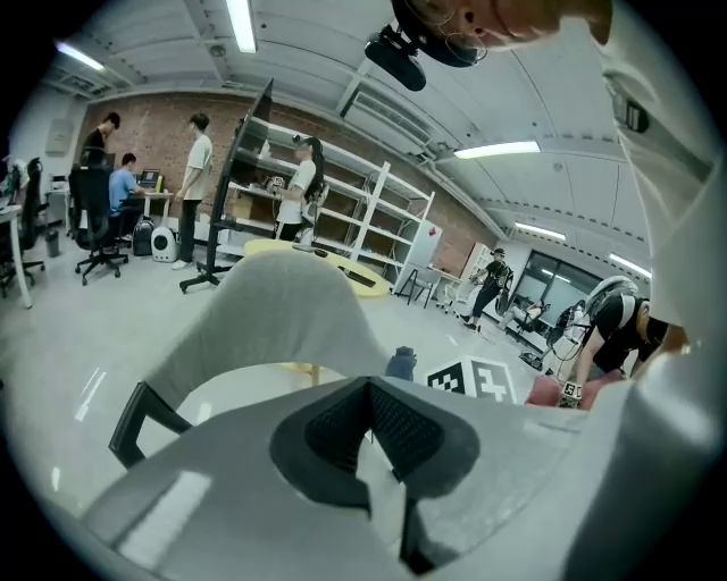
[request] What's the z-distance of the point at <514, 362> from the camera (metres)?
[reply] 2.24 metres
[request] Determine the additional camera distance of the point at <483, 177> over the point at <440, 355>. Measure in metres.
[reply] 0.88 metres
[request] the depth at the point at <418, 358> (metres)?
[reply] 1.57 metres
[request] What's the distance from my viewpoint to the point at <226, 198> (metres)?
[reply] 2.02 metres
[request] What is the direct line distance between the point at <516, 326> and the point at <440, 355> (metres)?
[reply] 3.89 metres
